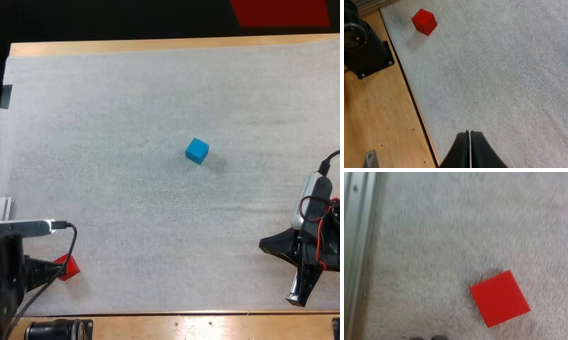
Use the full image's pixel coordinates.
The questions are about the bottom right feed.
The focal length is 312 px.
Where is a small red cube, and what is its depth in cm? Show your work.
Location: (499, 297)
Opposite edges: (478, 309), (520, 288)
Size in the image = √((520 − 478)² + (309 − 288)²) = 47 px
Physical size ≈ 4.0 cm
Depth = focal length × physical size / size in the image = 312 × 4.0 / 47 = 26.6 cm
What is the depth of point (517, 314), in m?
0.268
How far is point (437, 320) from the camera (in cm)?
32.3
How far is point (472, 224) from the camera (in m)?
0.328
